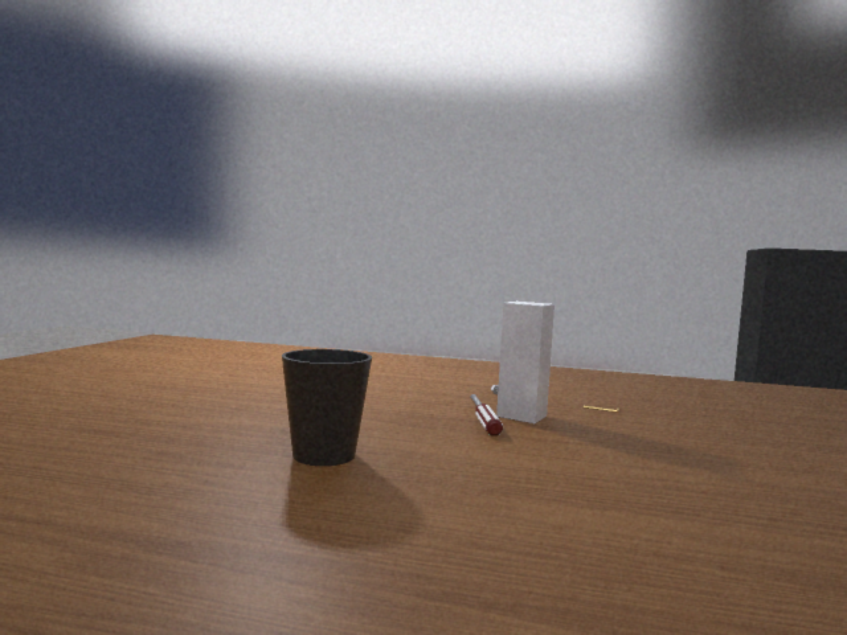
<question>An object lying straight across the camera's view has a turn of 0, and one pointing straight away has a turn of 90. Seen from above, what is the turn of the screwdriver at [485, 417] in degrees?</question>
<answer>86</answer>
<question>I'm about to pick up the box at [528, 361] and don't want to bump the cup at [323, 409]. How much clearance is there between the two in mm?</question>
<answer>199</answer>
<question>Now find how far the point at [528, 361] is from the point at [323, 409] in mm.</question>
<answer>269</answer>
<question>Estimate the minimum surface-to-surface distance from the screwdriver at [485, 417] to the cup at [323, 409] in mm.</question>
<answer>143</answer>
